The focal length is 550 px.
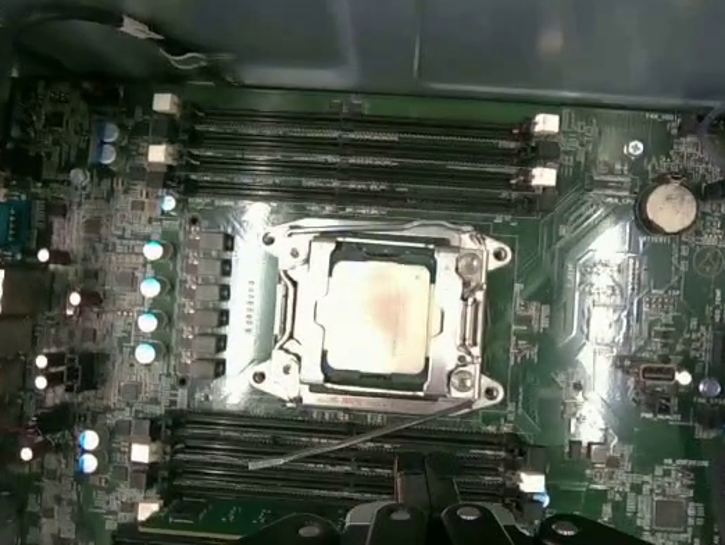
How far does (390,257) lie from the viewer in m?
0.22

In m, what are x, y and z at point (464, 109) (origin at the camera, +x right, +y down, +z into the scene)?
(0.042, -0.067, 0.223)

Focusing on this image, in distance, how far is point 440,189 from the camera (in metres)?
0.22

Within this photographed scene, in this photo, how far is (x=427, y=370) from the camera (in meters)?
0.22

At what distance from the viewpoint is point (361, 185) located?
0.744ft

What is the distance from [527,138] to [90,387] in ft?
0.67

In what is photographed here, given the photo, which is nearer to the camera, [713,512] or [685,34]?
[685,34]

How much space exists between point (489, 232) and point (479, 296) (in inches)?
1.07

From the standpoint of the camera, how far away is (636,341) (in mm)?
218

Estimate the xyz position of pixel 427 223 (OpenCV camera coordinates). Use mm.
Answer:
(26, -20, 223)

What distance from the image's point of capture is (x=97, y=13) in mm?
182

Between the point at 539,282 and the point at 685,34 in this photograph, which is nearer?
the point at 685,34

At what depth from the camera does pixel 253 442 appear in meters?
0.23

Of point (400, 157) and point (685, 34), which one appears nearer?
point (685, 34)

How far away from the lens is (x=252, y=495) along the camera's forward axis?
0.743ft

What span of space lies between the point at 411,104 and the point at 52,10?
129mm

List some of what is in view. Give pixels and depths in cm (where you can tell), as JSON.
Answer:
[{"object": "round coin battery", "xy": [670, 207], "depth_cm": 21.2}, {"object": "cpu", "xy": [381, 316], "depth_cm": 21.8}, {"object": "thin lever wire", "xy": [322, 449]}]

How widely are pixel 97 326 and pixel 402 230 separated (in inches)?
5.24
